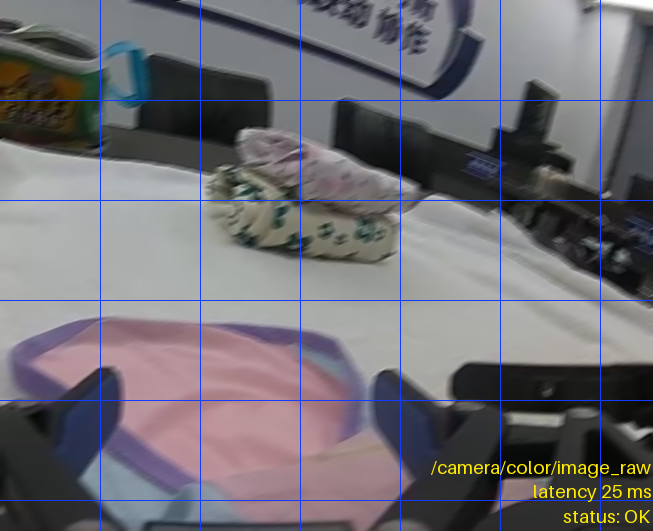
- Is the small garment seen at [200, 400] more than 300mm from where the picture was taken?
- no
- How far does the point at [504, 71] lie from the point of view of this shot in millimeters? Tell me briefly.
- The point at [504, 71] sits about 3757mm away.
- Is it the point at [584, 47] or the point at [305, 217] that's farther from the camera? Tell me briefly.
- That's the point at [584, 47].
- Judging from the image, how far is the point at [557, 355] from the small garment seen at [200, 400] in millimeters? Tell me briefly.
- It comes to 374mm.
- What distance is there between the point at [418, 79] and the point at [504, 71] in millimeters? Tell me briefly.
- 896mm or so.
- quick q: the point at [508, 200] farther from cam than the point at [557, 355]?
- yes
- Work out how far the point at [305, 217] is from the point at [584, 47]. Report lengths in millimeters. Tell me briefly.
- Roughly 4652mm.
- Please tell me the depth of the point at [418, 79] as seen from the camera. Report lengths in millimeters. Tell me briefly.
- I'd estimate 3373mm.
